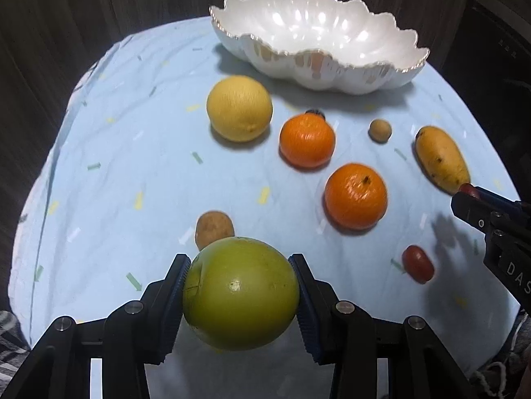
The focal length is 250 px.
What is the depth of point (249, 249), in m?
0.091
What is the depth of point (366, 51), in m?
0.298
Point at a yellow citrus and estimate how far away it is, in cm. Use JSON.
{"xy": [239, 108], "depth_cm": 18.5}
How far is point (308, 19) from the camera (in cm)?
32.8
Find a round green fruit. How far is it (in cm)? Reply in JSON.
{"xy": [240, 292], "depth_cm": 7.9}
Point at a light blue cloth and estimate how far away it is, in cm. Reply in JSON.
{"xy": [118, 172], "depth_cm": 20.5}
